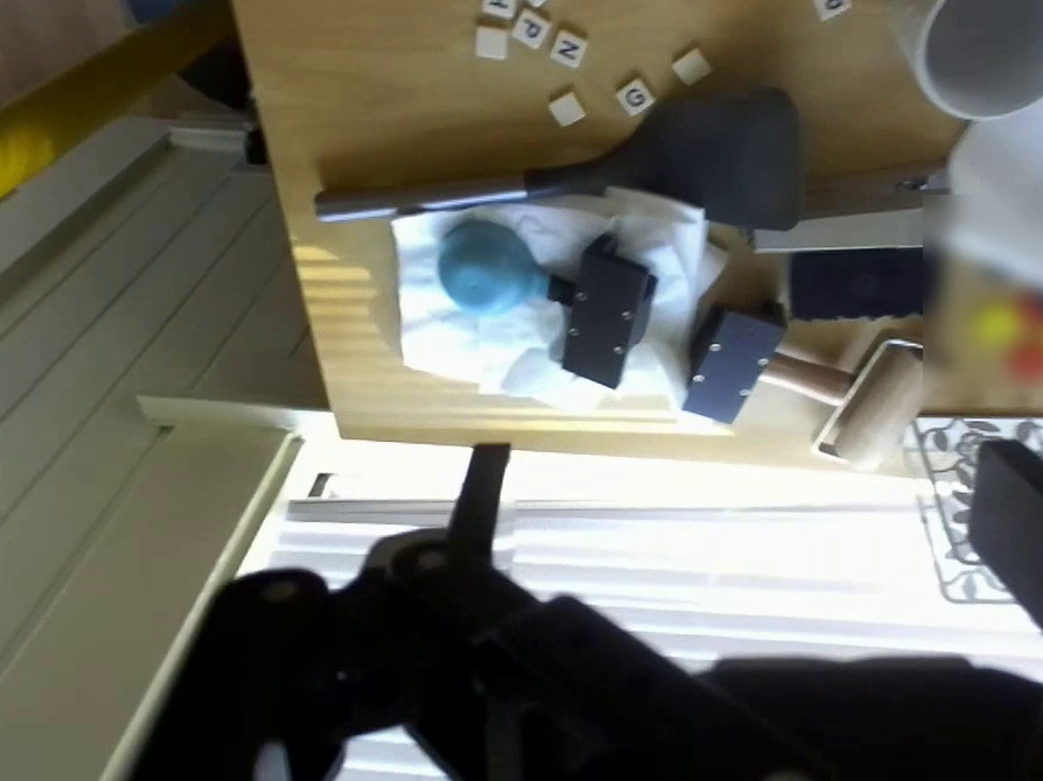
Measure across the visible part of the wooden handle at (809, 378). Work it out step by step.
True span ≈ 6.5 cm
Opposite edges: (769, 364), (846, 392)
Span in pixels = √((846 − 769)² + (392 − 364)²) = 82 px
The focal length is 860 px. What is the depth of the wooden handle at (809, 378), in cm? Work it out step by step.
Distance = focal length × true span / span in pixels = 860 × 6.5 / 82 = 68.2 cm
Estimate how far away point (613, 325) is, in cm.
59.6
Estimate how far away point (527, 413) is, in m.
0.743
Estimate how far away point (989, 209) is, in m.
0.571
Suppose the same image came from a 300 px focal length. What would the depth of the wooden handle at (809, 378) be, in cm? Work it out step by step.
Distance = focal length × true span / span in pixels = 300 × 6.5 / 82 = 23.8 cm
